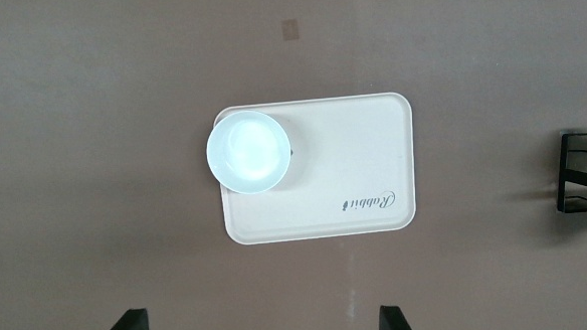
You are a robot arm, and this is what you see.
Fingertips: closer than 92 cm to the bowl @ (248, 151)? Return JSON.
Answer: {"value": true}
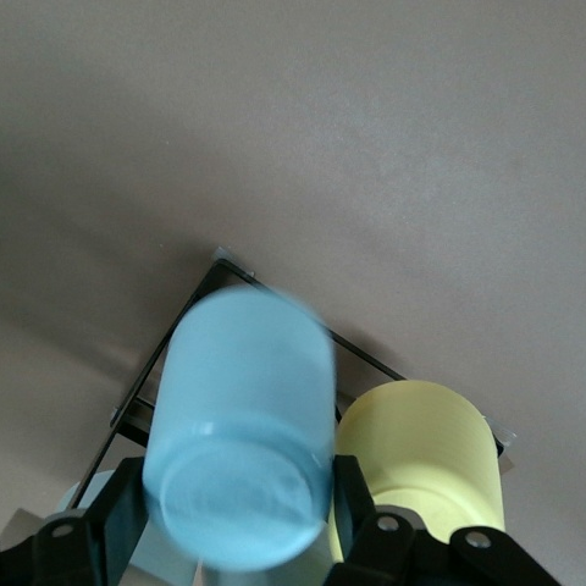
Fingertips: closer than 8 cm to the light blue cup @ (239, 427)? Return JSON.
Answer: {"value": true}
